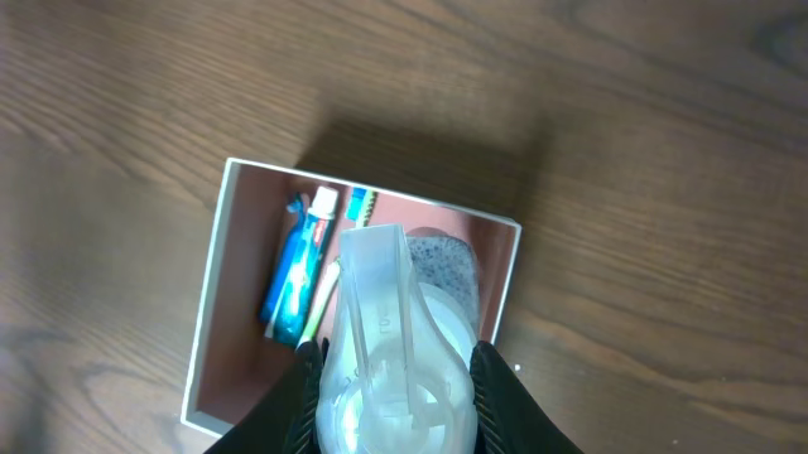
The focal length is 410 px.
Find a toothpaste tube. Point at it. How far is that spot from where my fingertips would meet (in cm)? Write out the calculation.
Where the fingertips would meet: pixel (399, 375), depth ≈ 9.5 cm
Toothpaste tube: pixel (287, 303), depth ≈ 34.4 cm
Ahead = object depth − fingertip depth = 34.4 − 9.5 = 24.9 cm
Right of the fingertips ≈ -9.5 cm
Down from the fingertips ≈ 3.1 cm
Distance = √(ahead² + right² + down²) = √(24.9² + (-9.5)² + 3.1²) = 26.8 cm
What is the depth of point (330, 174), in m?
0.35
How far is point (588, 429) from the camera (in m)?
0.32
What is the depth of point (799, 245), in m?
0.28
